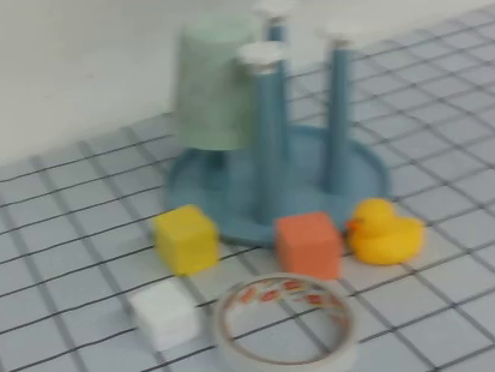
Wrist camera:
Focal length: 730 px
The true width of the orange block is 0.041 m.
